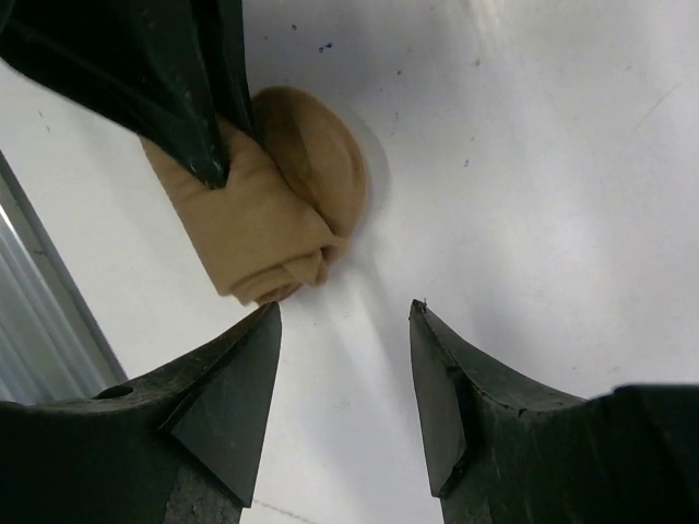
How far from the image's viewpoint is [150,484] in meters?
0.063

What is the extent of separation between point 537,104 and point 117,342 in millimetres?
248

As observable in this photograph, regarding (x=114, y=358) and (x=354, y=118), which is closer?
(x=354, y=118)

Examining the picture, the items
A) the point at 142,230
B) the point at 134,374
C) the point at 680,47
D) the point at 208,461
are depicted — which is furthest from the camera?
the point at 134,374

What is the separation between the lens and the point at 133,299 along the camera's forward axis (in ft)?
0.763

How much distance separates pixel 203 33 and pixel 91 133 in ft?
0.406

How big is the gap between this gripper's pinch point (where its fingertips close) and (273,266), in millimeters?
36

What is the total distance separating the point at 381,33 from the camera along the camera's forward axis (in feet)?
0.580

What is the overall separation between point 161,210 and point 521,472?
0.208 metres

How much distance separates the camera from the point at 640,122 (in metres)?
0.168

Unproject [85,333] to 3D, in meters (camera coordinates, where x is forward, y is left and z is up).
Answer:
(0.245, 0.157, -0.042)

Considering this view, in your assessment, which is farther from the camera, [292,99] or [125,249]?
[125,249]

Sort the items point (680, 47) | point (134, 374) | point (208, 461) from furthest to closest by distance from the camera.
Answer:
point (134, 374) > point (680, 47) > point (208, 461)

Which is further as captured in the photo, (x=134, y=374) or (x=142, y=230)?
(x=134, y=374)

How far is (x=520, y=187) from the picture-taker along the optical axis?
0.598ft

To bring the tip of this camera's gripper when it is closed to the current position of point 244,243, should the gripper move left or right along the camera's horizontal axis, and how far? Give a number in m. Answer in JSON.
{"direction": "left", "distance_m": 0.039}

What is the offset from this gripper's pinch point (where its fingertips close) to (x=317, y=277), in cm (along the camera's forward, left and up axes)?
(2.6, 1.1, 1.1)

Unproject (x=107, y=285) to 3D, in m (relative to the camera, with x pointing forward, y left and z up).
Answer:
(0.233, 0.138, -0.014)

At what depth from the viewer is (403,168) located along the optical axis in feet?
0.621

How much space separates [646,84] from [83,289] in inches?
11.33

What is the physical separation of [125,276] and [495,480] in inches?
8.82

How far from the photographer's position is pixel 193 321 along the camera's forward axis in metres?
0.229

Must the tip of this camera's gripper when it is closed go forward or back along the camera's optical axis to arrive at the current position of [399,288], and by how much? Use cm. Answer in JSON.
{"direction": "forward", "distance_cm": 5.4}

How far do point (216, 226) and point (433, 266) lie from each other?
3.79 inches

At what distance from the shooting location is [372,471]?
0.234m

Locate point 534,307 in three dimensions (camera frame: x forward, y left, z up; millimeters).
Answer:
(194, -80, -22)

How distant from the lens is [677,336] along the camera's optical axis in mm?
186
